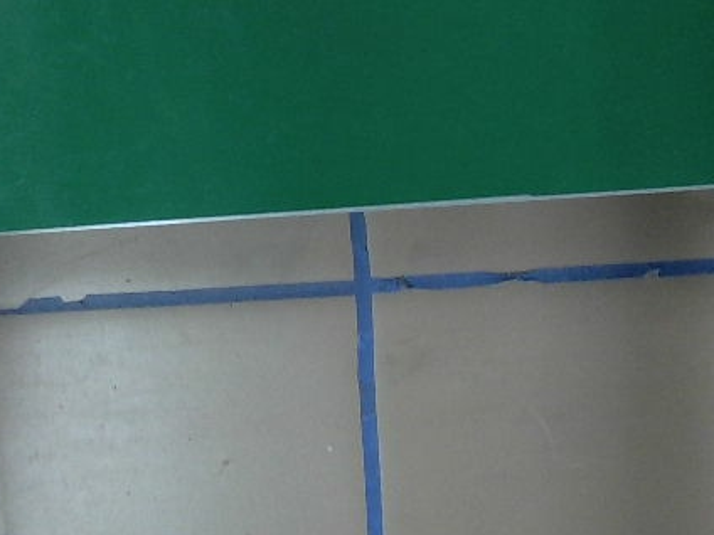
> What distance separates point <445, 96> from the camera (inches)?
16.1
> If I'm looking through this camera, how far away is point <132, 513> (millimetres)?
501
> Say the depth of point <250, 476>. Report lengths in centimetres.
49.9
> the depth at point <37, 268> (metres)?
0.486
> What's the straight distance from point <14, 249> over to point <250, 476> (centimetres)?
20.8
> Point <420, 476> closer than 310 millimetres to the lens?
Nope
